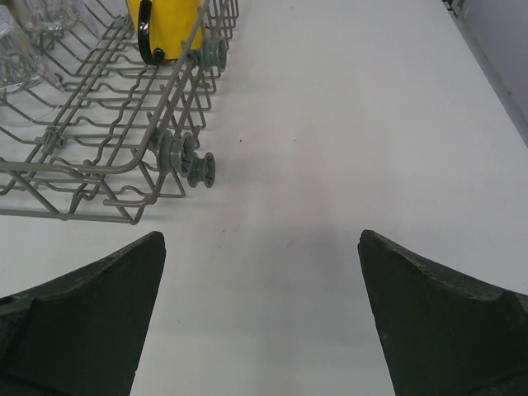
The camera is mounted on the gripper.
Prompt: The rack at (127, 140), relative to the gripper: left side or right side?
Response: left

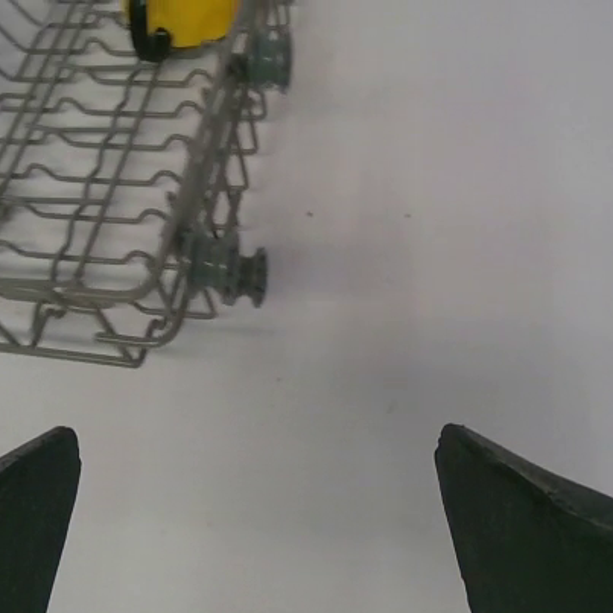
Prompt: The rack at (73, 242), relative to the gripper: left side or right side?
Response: left

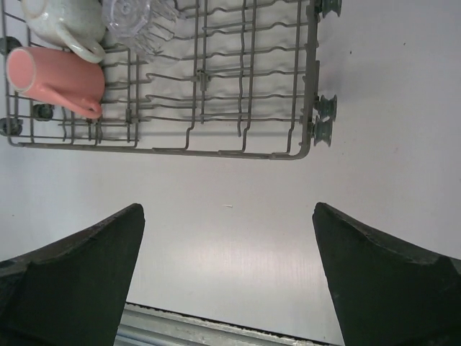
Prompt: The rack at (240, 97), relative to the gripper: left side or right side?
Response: right

